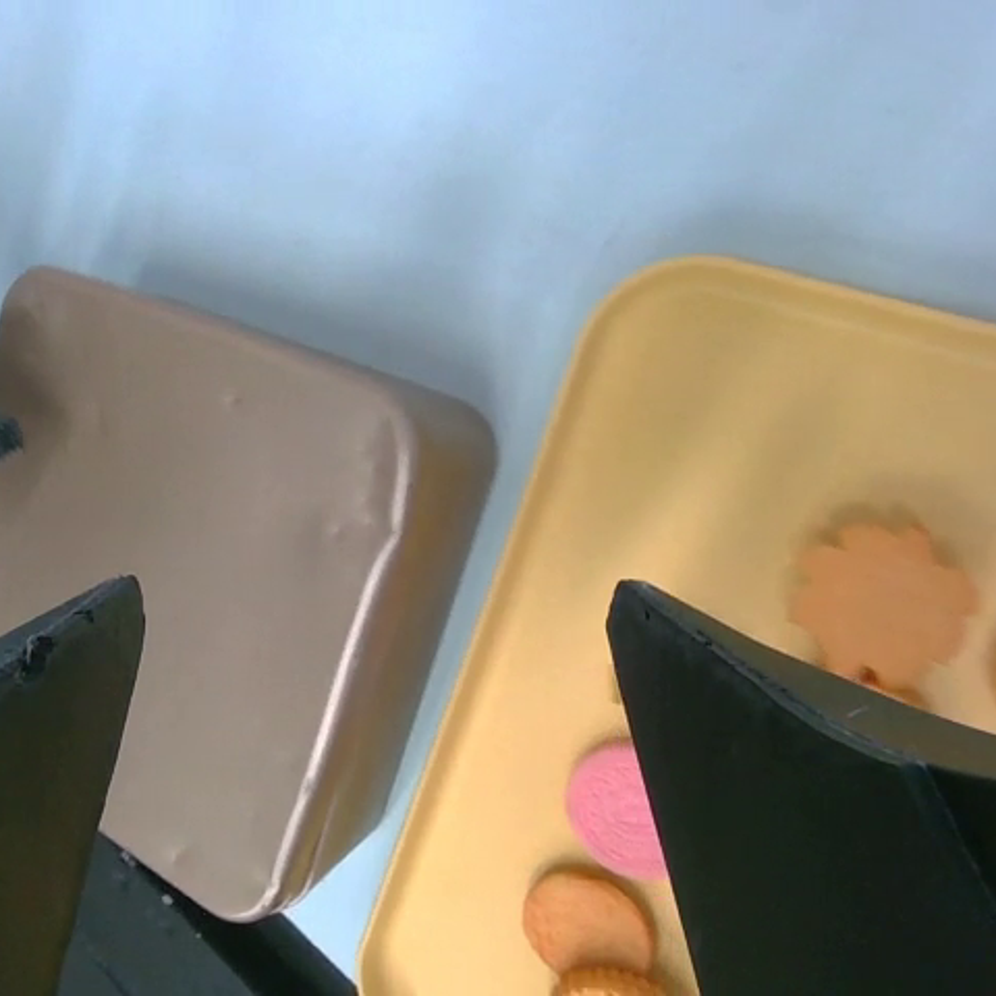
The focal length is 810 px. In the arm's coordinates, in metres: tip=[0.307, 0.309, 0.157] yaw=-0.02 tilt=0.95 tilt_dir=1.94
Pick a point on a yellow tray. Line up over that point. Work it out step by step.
Yellow tray: pixel (704, 459)
Going straight down, the gripper lands at: (572, 539)
Offset right in the image ≈ 0.041 m
Offset up in the image ≈ 0.025 m
Image right, in the arm's axes = (cos(yaw), sin(yaw)) = (cos(-0.02), sin(-0.02)) = (1.000, -0.020)
Image up, in the arm's axes = (-sin(yaw), cos(yaw)) = (0.020, 1.000)
Move = offset right * image right + offset up * image up = 0.041 * (1.000, -0.020) + 0.025 * (0.020, 1.000) = (0.042, 0.024) m
New position = tip + move = (0.307, 0.309) + (0.042, 0.024) = (0.349, 0.333) m
Distance to move = sqrt(0.042^2 + 0.024^2) = 0.048 m
Already lined up (within 0.02 m)? 0.048 >= 0.02, so no
